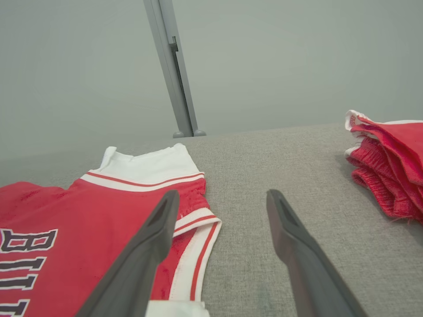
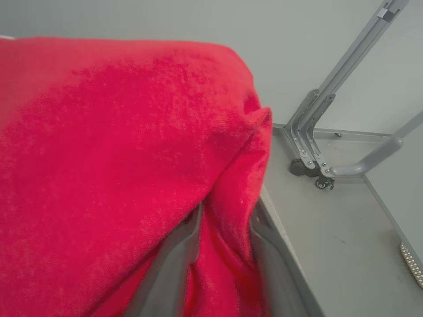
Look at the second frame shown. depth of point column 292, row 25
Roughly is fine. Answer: Looks like 542 millimetres.
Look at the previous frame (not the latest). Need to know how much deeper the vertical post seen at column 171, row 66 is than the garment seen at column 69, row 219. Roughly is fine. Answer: The vertical post seen at column 171, row 66 is 427 millimetres farther back.
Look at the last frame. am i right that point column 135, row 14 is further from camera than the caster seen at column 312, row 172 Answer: No.
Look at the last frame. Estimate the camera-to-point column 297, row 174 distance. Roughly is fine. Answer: Estimated at 676 millimetres.
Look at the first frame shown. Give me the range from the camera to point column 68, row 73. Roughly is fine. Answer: It's 668 millimetres away.
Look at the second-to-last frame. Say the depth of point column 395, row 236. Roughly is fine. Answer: It's roughly 158 millimetres from the lens.
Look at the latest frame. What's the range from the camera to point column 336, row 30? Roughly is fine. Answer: 565 millimetres, roughly.
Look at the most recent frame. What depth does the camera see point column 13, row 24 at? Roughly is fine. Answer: Approximately 427 millimetres.
